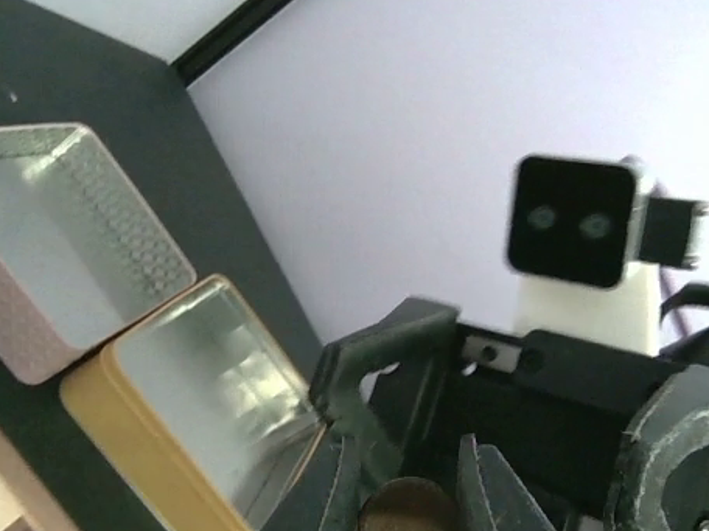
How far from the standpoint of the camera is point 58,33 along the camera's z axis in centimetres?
69.4

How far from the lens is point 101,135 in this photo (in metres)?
0.658

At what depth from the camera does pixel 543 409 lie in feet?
0.623

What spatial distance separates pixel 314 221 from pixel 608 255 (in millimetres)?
691

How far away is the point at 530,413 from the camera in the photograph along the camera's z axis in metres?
0.191

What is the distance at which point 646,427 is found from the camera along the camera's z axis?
116mm

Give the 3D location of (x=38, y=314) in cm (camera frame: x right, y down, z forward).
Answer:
(-20.2, 3.1, 40.7)

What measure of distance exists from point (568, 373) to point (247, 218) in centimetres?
68.9

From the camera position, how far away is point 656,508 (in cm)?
11.6

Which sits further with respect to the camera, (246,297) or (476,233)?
(476,233)

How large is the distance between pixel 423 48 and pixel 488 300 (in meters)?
0.345

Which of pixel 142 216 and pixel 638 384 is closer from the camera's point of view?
pixel 638 384

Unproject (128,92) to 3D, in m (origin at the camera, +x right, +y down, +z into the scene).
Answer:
(-0.268, -0.207, 0.750)

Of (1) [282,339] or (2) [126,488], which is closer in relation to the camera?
(2) [126,488]

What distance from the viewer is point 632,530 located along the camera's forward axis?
0.108 meters

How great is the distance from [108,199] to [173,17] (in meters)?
0.393

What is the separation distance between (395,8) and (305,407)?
21.32 inches

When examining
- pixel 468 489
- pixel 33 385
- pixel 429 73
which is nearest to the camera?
pixel 468 489

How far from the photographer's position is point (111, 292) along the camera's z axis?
0.544m

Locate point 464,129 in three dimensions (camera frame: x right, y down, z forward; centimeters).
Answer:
(14.4, -17.8, 78.9)

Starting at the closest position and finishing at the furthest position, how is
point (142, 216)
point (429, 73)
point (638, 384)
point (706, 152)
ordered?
point (638, 384) → point (142, 216) → point (706, 152) → point (429, 73)

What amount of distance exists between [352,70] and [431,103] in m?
0.125

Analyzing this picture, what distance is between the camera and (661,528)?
0.119 meters
